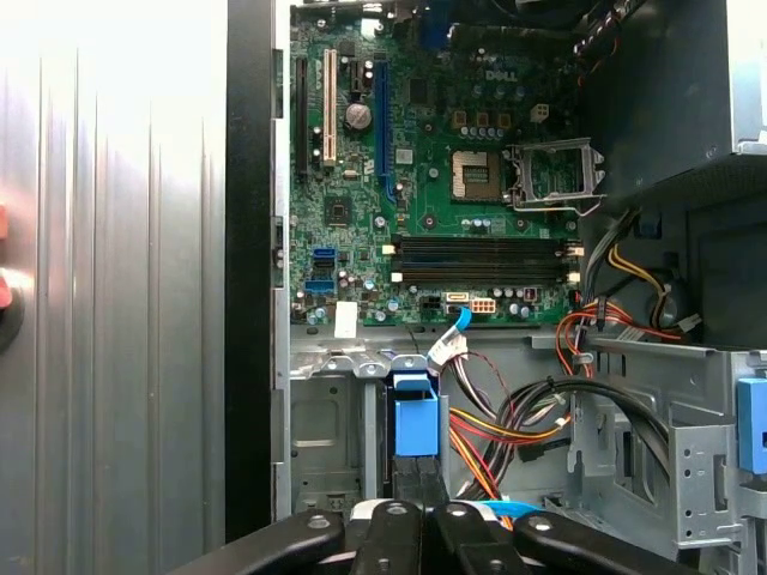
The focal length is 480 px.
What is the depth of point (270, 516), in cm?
20.0
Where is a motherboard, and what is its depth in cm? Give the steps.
Location: (427, 180)
Edges: (440, 322), (442, 46)
Apparent size = sqrt((442 - 440)^2 + (322 - 46)^2) = 276 px
Physical size ≈ 22.3 cm
Distance = focal length * physical size / apparent size = 480 * 22.3 / 276 = 38.8 cm
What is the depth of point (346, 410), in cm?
37.8
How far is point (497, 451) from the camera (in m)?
0.33
